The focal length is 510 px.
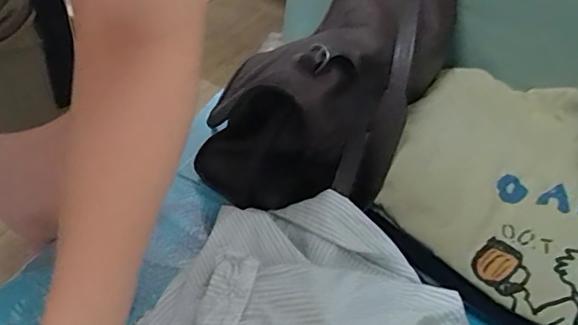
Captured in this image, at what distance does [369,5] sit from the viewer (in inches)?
21.60

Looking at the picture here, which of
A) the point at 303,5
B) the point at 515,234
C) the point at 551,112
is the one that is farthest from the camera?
the point at 303,5

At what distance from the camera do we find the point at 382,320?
379 millimetres

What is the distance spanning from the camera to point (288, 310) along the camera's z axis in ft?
1.261

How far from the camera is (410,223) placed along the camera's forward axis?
1.769 feet

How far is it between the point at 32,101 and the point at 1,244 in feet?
2.243

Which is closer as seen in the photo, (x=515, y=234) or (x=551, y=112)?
(x=515, y=234)

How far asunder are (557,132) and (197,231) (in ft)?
1.420

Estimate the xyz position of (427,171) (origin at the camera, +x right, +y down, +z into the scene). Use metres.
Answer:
(0.146, 0.008, 0.572)

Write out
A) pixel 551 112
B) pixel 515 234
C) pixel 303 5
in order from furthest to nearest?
1. pixel 303 5
2. pixel 551 112
3. pixel 515 234

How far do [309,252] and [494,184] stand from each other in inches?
9.38

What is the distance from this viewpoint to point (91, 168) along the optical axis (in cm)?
25.9

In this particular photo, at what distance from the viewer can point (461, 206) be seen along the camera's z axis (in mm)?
563

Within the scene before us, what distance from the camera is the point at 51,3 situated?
436mm

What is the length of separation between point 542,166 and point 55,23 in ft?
1.734

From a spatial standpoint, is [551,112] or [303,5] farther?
[303,5]

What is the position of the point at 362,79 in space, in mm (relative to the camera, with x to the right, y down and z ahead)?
(63, -75, 459)

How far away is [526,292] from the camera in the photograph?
516 mm

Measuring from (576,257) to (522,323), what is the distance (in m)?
0.081

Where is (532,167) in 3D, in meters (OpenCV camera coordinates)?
(0.262, 0.003, 0.593)

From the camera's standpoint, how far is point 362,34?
1.651ft

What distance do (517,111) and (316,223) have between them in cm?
32.9
